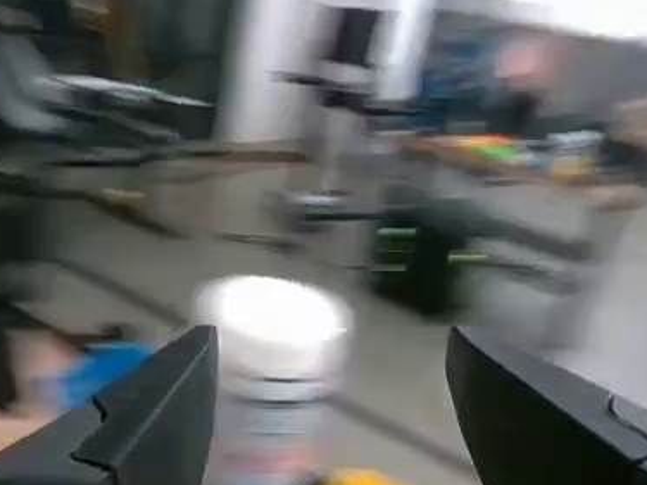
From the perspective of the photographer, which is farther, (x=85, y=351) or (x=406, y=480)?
(x=406, y=480)

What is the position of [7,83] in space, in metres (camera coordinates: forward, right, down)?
(0.279, -0.164, -0.083)

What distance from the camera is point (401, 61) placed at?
4.186 m

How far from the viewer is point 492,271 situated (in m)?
3.129

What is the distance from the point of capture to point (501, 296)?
330.2 centimetres

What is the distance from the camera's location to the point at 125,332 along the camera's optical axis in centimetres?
67.2

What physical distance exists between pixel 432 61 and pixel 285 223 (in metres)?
1.594

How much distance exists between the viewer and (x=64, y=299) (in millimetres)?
2328

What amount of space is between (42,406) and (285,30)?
15.089ft

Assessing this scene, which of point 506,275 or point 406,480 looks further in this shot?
point 506,275

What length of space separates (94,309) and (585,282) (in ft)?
7.802

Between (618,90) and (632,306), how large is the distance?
1.454 metres

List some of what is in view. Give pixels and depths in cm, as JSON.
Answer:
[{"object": "white tub", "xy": [276, 370], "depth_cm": 39.2}]

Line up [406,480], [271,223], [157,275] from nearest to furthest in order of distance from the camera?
1. [406,480]
2. [157,275]
3. [271,223]

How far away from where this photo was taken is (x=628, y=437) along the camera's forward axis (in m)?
0.064

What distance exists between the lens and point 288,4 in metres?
4.635

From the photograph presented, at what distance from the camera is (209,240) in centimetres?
329.8

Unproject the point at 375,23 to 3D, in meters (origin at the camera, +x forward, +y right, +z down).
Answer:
(3.435, 0.310, -1.336)
